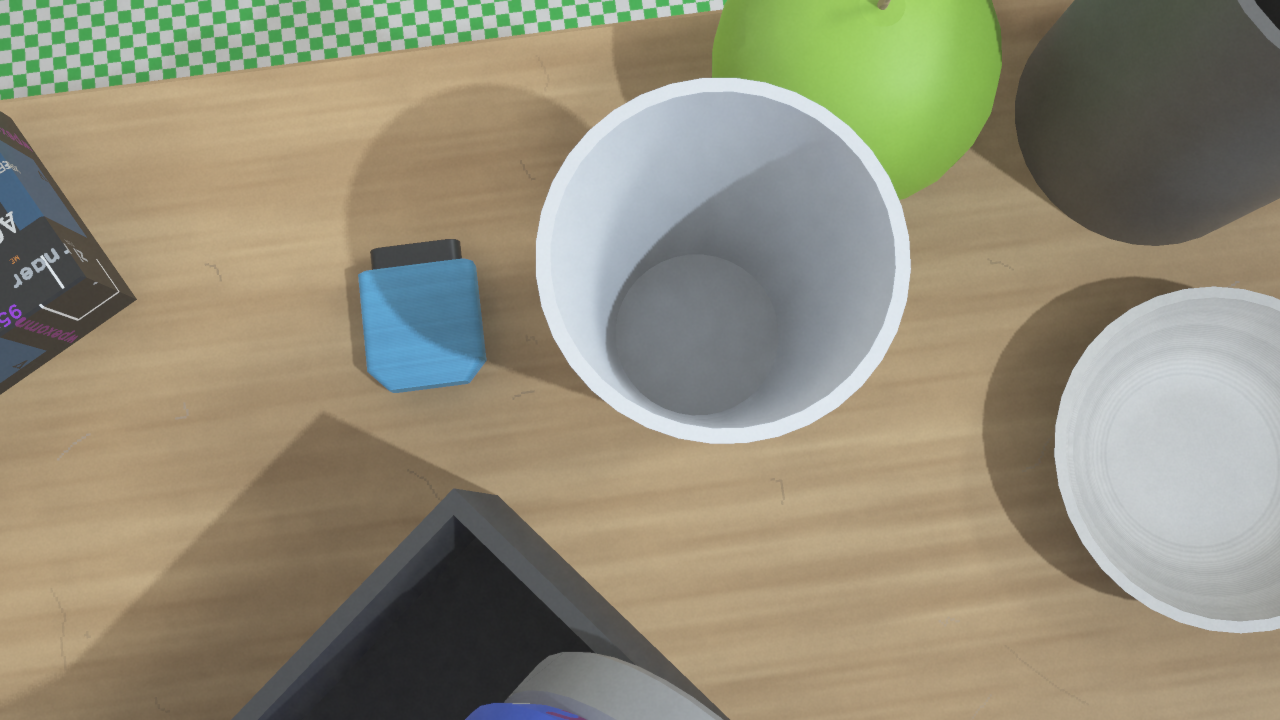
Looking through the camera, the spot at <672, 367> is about 30.7 cm away.
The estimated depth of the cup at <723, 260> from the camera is 31.2 cm.
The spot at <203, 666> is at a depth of 29.9 cm.
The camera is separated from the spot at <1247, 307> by 29.4 cm.
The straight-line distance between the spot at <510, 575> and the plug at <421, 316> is 7.7 cm.
